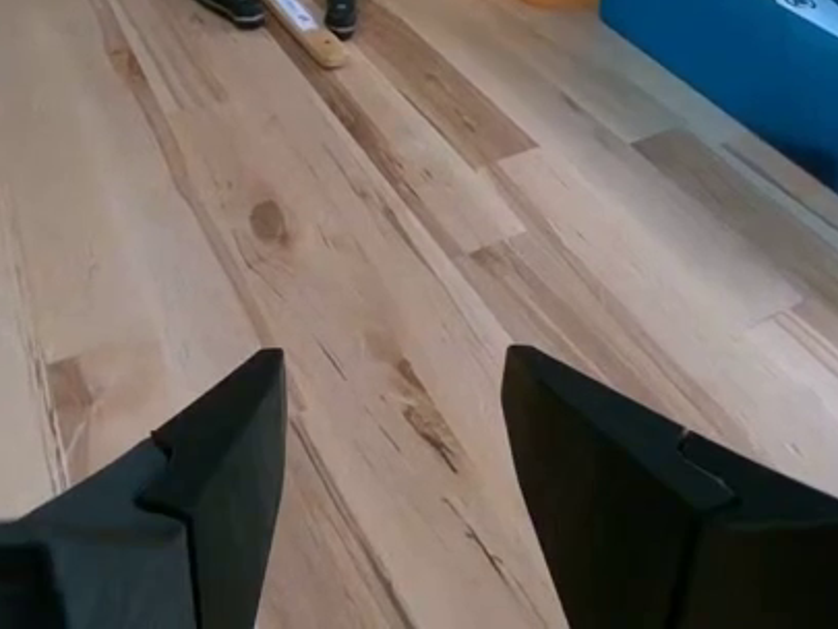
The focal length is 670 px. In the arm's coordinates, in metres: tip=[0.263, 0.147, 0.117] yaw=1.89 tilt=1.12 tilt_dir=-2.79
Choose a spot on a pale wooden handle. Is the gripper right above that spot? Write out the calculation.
Pale wooden handle: pixel (317, 38)
Going straight down, the gripper lands at: (404, 614)
Gap right in the image ~ -0.037 m
Gap up in the image ~ 0.337 m
Image right, in the arm's axes = (cos(yaw), sin(yaw)) = (cos(1.89), sin(1.89)) = (-0.314, 0.949)
Image up, in the arm's axes = (-sin(yaw), cos(yaw)) = (-0.949, -0.314)
Move = gap right * image right + gap up * image up = -0.037 * (-0.314, 0.949) + 0.337 * (-0.949, -0.314) = (-0.308, -0.141) m
New position = tip + move = (0.263, 0.147) + (-0.308, -0.141) = (-0.045, 0.006) m
Length of the move = sqrt((-0.308)**2 + (-0.141)**2) = 0.339 m
Lined up (within 0.02 m)? 0.339 >= 0.02, so no
